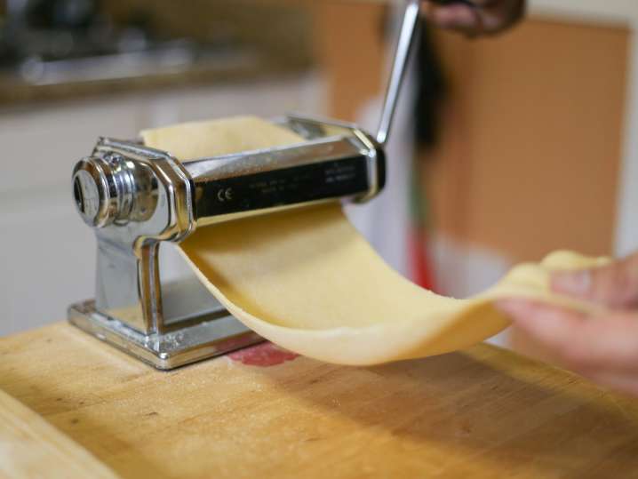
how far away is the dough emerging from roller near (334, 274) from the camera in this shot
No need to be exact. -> 36 inches
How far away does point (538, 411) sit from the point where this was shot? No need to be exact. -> 33 inches
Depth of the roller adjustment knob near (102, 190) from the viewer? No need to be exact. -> 34 inches
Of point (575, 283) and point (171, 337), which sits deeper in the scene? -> point (171, 337)
